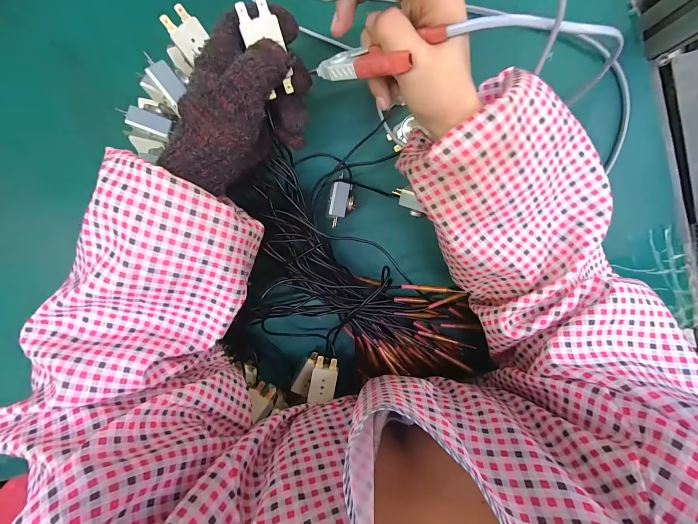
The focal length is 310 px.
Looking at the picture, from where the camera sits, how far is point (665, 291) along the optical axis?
33.8 centimetres

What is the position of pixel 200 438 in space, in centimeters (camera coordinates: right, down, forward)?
(-10.7, 12.7, 22.2)

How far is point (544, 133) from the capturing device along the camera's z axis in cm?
22.0

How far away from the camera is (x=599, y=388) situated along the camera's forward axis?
7.90 inches

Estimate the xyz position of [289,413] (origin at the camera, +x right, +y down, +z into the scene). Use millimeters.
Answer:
(-51, 130, 264)

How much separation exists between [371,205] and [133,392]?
0.895ft

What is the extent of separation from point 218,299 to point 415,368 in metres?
0.221

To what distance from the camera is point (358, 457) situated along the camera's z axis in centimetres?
19.9

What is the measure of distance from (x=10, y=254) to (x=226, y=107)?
1.043 meters

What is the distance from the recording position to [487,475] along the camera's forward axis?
0.188m

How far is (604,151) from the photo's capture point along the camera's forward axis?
1.068ft

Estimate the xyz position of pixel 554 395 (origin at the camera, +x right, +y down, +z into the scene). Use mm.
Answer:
(154, 100, 231)

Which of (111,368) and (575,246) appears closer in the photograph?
(111,368)

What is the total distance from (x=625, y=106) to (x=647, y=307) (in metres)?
0.216

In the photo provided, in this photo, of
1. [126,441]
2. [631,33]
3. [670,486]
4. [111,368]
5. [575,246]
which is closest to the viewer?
[670,486]

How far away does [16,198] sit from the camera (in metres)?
0.747

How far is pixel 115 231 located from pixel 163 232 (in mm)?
33

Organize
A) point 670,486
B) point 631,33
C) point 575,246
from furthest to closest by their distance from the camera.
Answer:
point 631,33 > point 575,246 > point 670,486

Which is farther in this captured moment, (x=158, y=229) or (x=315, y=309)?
(x=315, y=309)

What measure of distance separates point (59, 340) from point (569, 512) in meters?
0.341

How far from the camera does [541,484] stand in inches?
6.77

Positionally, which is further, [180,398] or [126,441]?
[180,398]

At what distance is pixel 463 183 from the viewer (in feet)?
0.729
